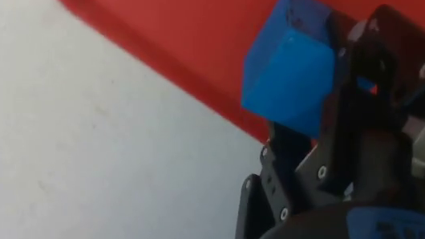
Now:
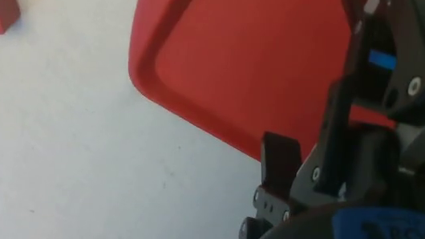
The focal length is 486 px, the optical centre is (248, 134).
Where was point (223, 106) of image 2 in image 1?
[169, 34]
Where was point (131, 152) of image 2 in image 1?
[55, 84]
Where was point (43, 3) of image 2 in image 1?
out of view
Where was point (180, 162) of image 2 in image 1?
[116, 100]
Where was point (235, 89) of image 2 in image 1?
[185, 14]
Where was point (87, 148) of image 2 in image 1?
[1, 75]
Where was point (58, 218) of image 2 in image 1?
out of view
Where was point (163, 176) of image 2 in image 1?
[95, 116]
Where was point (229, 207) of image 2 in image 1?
[174, 157]
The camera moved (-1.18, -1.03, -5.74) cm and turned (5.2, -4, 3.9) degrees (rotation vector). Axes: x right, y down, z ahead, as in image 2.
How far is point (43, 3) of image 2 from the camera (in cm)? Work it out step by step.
Same point in image 1: out of view, so can't triangulate
Depth by eye ≈ 33.1 cm
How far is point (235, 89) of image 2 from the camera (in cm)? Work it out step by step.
Same point in image 1: (185, 14)
Lens distortion: small
With the camera's turn undone = (185, 14) rotated by (-5.2, 4, -3.9) degrees = (214, 64)
Shift in y = 64 - 89 = -25 px
Pixels from centre = 64 - 134 = -70 px
Depth = (focal length × move down - pixels from centre × move ahead) / shift = (486 × (-1.03) - (-70) × (-5.74)) / (-25) = (-500.58 - 401.8) / (-25) = -902.38 / (-25) = 36.1 cm
